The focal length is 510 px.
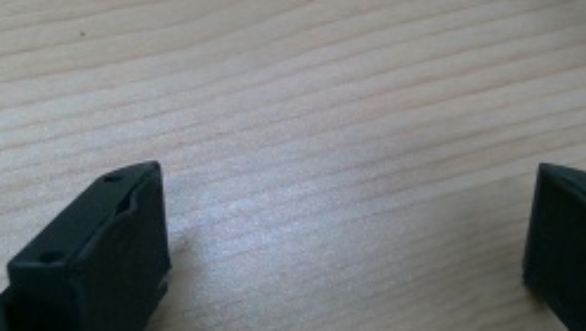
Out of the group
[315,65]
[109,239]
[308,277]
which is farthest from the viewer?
[315,65]

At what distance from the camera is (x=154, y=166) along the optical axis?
0.282ft

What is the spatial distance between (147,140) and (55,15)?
0.165 feet

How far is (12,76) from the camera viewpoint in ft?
0.419

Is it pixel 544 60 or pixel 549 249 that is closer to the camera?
pixel 549 249

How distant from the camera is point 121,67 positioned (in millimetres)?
129

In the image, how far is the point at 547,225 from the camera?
8.3 centimetres

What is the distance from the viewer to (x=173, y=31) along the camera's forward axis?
0.443ft

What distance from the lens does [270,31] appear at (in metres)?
0.135

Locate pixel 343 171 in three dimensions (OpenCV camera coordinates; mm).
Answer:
(11, 1, 115)

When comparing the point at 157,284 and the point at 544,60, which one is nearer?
the point at 157,284

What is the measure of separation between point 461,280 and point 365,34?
67 millimetres

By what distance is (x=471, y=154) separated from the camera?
11.7cm

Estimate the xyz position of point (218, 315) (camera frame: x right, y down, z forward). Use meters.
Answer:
(-0.014, 0.029, 0.099)

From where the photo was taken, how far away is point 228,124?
12.1 cm

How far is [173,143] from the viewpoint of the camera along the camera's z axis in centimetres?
11.8

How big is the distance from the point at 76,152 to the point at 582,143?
0.382 feet

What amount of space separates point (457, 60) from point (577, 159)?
0.037 m

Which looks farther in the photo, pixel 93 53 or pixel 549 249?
pixel 93 53

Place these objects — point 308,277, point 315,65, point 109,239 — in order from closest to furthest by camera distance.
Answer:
point 109,239
point 308,277
point 315,65

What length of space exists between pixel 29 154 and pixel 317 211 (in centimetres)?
6.7

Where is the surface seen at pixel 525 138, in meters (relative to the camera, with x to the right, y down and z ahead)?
(0.054, -0.006, 0.119)
